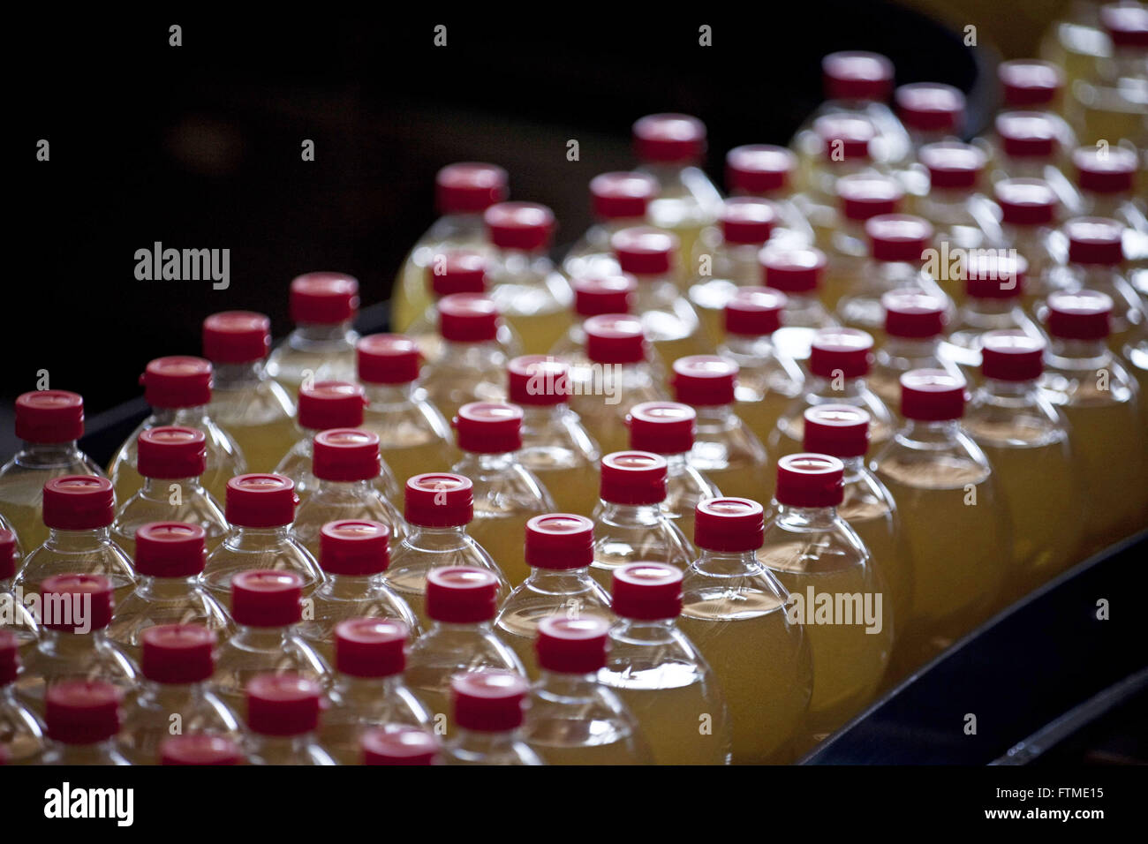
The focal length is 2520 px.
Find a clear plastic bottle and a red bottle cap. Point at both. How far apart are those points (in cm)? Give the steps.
Clear plastic bottle: at (944, 516), depth ≈ 150.5 cm
Red bottle cap: at (199, 749), depth ≈ 110.3 cm
Gap across the image ≈ 39.6 cm
Depth gap = 150.5 − 110.3 = 40.2 cm
Distance = √(gap across the image² + depth gap²) = √(39.6² + 40.2²) = 56.4 cm
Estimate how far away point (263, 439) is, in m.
1.547
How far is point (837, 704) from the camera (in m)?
1.426
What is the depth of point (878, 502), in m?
1.467
